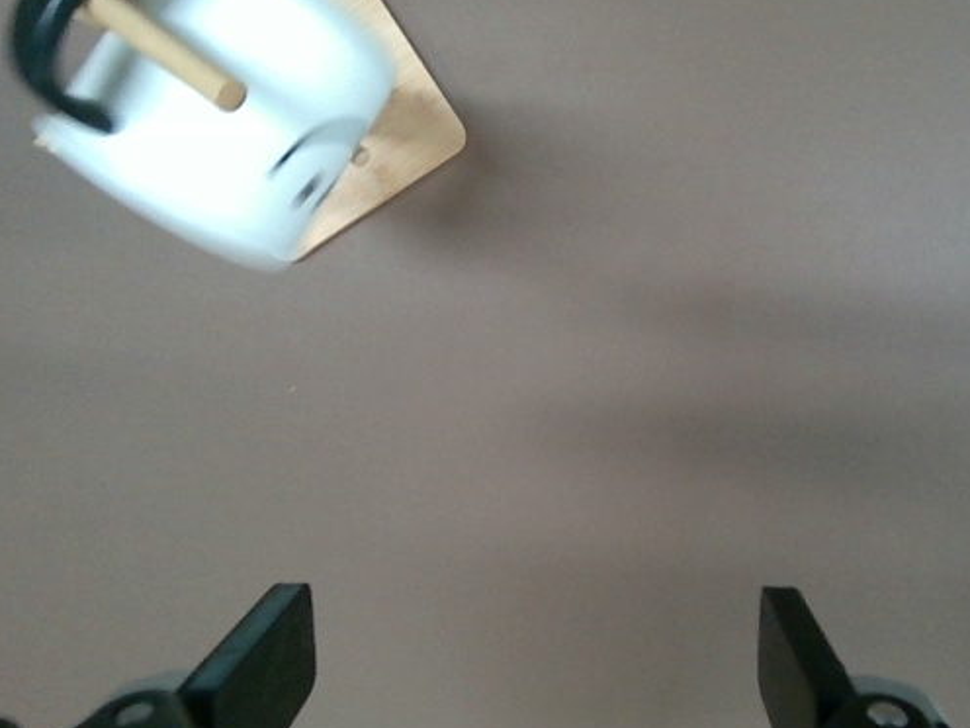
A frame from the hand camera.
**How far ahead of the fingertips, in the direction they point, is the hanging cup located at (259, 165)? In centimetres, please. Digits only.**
8.6

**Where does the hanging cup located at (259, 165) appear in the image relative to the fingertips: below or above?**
above

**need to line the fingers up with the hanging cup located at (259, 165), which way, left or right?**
left

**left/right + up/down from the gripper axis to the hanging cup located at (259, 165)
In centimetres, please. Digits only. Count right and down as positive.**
[-9.4, -11.1]

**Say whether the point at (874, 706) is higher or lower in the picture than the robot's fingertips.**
lower

